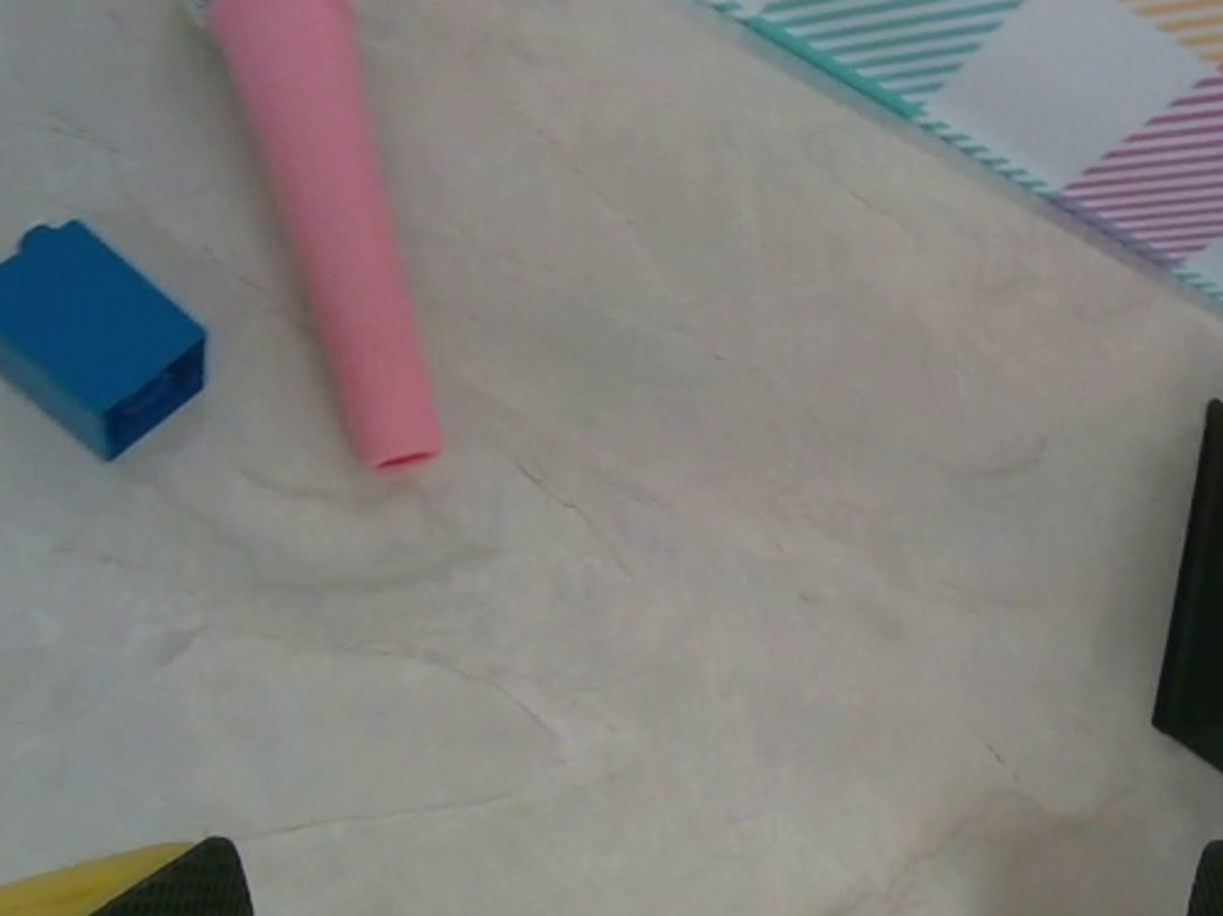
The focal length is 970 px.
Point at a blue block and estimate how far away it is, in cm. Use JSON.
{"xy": [67, 320], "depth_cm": 21.3}
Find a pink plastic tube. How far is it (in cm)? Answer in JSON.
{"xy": [278, 25], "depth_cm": 25.1}
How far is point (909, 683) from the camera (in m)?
0.333
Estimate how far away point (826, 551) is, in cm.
33.3
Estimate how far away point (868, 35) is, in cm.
41.3
